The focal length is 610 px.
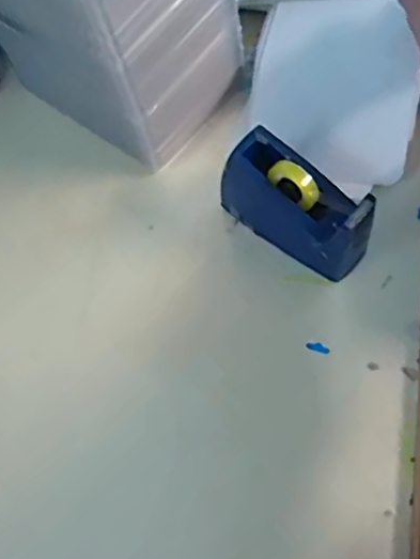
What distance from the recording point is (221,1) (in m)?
0.553

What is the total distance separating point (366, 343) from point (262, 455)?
0.141 metres

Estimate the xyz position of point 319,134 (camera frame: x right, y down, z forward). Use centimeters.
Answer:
(10.9, -14.5, 60.8)

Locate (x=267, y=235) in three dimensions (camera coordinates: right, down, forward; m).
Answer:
(0.054, -0.041, 0.569)

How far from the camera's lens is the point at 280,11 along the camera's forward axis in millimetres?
646

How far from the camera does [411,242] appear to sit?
1.835ft

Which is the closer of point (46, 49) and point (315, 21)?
point (46, 49)

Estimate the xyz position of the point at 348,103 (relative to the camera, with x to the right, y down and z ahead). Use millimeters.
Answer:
(136, -173, 599)

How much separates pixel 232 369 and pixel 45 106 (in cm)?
34.6

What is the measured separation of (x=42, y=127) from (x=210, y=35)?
0.697 feet

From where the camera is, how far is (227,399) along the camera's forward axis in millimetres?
576

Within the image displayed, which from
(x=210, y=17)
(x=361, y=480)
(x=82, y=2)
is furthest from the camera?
(x=210, y=17)

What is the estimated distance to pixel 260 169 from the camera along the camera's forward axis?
1.685 feet

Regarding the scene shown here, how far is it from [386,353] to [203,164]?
25.7 centimetres

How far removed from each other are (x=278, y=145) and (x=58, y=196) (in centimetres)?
24.4

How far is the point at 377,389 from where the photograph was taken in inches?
20.26

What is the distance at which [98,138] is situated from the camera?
0.642 meters

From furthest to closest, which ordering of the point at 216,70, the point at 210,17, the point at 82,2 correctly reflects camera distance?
1. the point at 216,70
2. the point at 210,17
3. the point at 82,2

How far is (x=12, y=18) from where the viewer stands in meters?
0.545

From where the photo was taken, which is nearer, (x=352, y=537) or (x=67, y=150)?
(x=352, y=537)

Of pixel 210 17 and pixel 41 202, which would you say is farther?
pixel 41 202

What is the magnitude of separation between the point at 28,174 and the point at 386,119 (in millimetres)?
368

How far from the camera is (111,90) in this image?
531 millimetres
